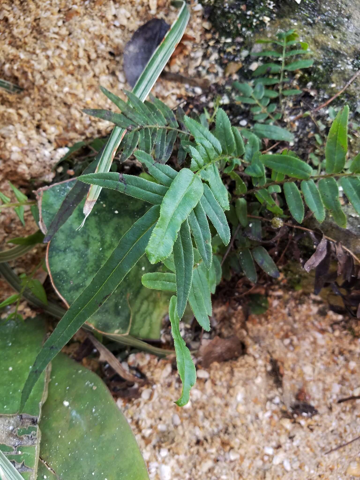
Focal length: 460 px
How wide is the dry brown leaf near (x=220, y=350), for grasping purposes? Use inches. Around 1.0 in, I'd say.
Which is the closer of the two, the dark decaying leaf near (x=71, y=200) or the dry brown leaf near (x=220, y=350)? Looks like the dark decaying leaf.
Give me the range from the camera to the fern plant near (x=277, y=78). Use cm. I'd estimate 40.0 cm.
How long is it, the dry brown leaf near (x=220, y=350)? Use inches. 1.6 in or so.
